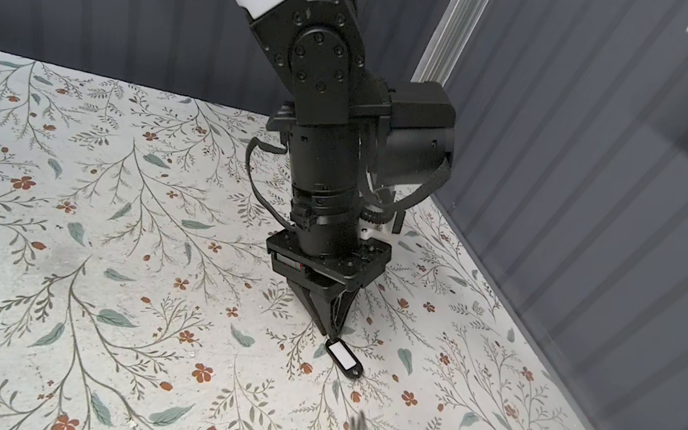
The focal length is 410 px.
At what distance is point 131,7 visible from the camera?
2.062 feet

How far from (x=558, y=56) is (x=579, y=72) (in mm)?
47

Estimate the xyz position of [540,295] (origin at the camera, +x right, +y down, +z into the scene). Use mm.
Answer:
(294, 114, 591)

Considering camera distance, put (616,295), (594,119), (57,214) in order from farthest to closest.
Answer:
(594,119)
(616,295)
(57,214)

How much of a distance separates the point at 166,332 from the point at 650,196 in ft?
1.804

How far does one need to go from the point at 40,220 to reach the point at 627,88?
0.671 meters

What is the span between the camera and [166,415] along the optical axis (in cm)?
29.7

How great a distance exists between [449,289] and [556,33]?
1.283 ft

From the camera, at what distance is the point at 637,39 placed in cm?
52.0

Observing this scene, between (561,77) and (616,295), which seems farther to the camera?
(561,77)

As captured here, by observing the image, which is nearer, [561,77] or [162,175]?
[162,175]

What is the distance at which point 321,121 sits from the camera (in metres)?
0.282

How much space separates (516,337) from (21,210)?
1.893 feet

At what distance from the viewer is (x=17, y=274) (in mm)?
338

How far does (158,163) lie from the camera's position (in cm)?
51.4

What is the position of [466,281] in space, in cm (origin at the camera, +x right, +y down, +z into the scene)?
(18.3, 9.5, 59.4)

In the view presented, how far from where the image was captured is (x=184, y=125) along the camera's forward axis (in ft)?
1.963

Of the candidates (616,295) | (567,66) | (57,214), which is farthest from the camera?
(567,66)

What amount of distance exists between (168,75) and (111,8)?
10.6 centimetres

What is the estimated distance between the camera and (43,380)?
0.285 meters

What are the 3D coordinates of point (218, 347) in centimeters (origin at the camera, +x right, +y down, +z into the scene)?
(-11.2, 11.2, 35.7)

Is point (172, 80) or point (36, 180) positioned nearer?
point (36, 180)

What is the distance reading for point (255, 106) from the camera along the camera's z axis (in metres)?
0.762
